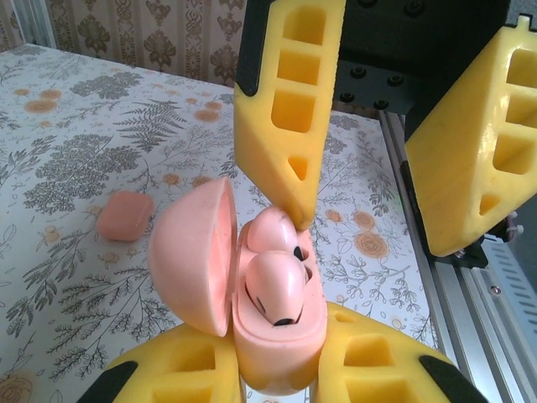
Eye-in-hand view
**Question:** In image coordinates, must the pink charging case at (278, 344) move up or down to reach the small pink rounded block at (126, 216)?
a: down
b: up
**Answer:** b

**Question:** Is the width of the small pink rounded block at (126, 216) under 3 in?
a: Yes
b: No
**Answer:** a

**Question:** Compared to the small pink rounded block at (126, 216), does the pink charging case at (278, 344) lie to the left or the right in this wrist-camera image?
a: left
b: right
**Answer:** b

